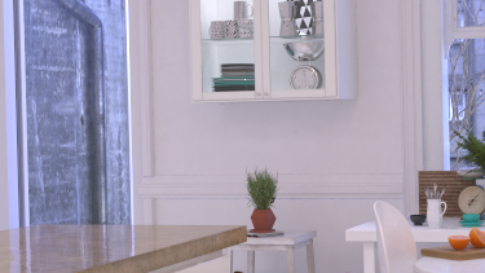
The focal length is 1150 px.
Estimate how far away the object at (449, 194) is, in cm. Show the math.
Edges: (418, 185), (475, 185)
Actual size ≈ 29.3 cm
Size in pixels = 475 − 418 = 57 px
Distance = focal length × actual size / size in pixels = 1150 × 29.3 / 57 = 591.1 cm
